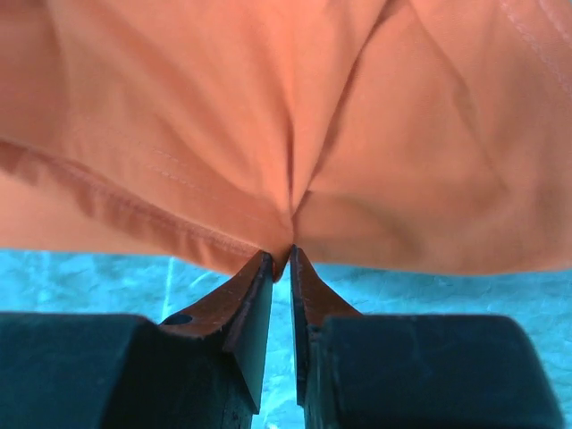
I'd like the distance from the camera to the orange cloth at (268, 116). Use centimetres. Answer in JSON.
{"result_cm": 12.6}
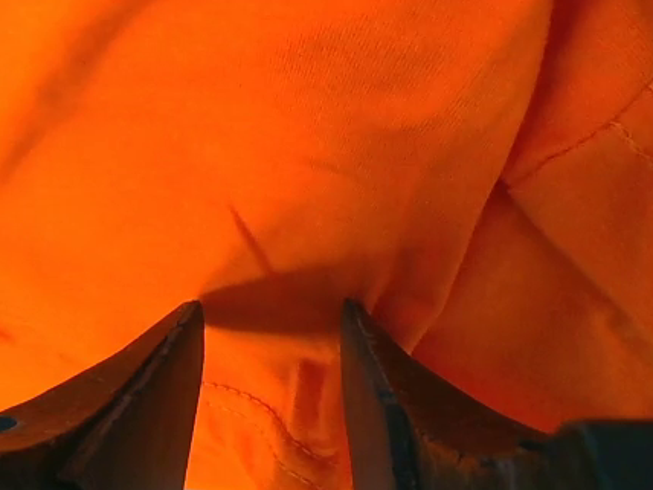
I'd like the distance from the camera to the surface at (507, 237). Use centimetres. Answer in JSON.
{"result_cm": 13.3}
